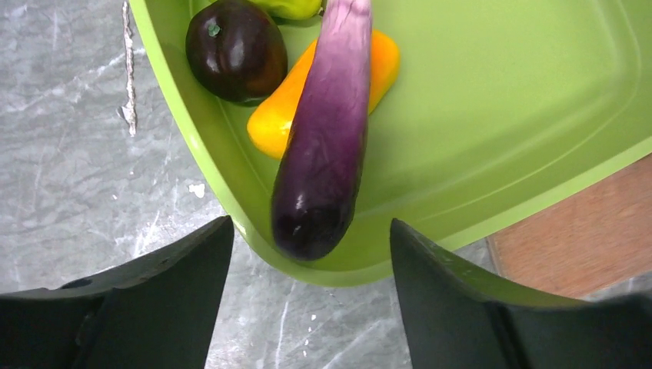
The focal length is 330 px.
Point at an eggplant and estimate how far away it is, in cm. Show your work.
Pixel: (236, 53)
Opposite edges: (196, 78), (276, 25)
Apparent size = √((276 - 196)² + (78 - 25)²) = 96 px
Physical size ≈ 6.1 cm
Distance = focal length · physical size / apparent size = 330 · 6.1 / 96 = 21.0 cm
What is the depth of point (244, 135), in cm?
24.2
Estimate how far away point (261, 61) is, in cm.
20.4
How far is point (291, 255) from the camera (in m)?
0.154
